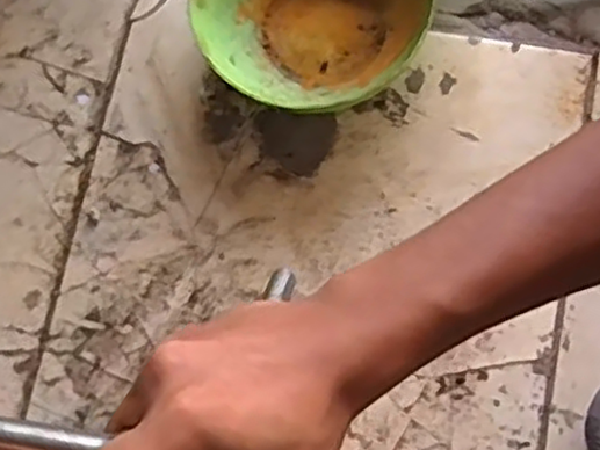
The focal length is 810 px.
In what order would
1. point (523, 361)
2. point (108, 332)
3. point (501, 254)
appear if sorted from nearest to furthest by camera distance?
point (501, 254), point (523, 361), point (108, 332)

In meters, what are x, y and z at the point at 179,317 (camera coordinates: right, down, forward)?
(-0.097, 0.075, 0.680)

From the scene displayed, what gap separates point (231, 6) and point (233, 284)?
0.24 metres

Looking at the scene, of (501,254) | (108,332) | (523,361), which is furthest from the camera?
(108,332)

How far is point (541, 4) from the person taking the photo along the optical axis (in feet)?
2.18

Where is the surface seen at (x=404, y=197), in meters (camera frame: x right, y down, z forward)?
(0.087, -0.023, 0.662)

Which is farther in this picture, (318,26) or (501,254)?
(318,26)

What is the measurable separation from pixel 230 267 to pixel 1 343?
0.20 m

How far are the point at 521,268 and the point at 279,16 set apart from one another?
1.406ft

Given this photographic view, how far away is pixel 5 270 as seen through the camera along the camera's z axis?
711mm

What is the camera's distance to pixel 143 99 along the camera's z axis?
715mm

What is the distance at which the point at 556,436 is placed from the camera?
60.4 cm

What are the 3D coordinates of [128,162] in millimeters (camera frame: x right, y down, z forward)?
(-145, -54, 707)

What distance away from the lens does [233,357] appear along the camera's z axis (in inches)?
13.22

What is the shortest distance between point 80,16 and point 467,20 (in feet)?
1.14

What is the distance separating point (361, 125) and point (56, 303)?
0.29m

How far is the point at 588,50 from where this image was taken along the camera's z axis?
0.65 m

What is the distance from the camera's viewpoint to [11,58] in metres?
0.74

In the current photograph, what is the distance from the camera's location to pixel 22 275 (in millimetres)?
709

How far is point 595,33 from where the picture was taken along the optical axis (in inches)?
25.60

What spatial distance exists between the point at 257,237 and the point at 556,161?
35.4 centimetres

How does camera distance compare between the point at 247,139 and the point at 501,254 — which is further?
the point at 247,139
